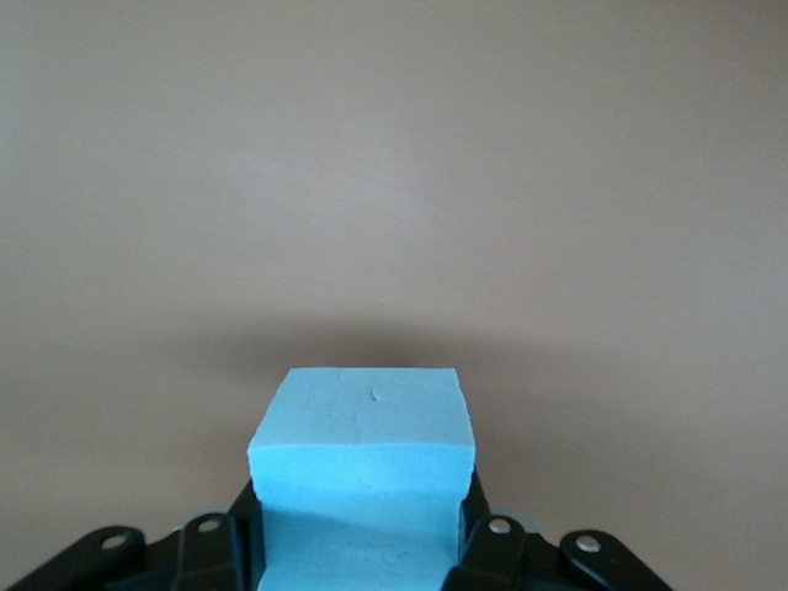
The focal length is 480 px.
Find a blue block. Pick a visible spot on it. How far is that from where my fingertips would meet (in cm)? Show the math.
Where the fingertips would meet: pixel (367, 481), depth ≈ 16.4 cm
Blue block: pixel (362, 454), depth ≈ 12.6 cm
Forward = object depth - fingertip depth = 12.6 - 16.4 = -3.8 cm
Right of the fingertips ≈ 0.1 cm
Down from the fingertips ≈ -2.2 cm
Straight-line distance = √(forward² + right² + down²) = √((-3.8)² + 0.1² + (-2.2)²) = 4.4 cm
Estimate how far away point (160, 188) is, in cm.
23.7
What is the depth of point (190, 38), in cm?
23.1
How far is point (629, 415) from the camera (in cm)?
25.9
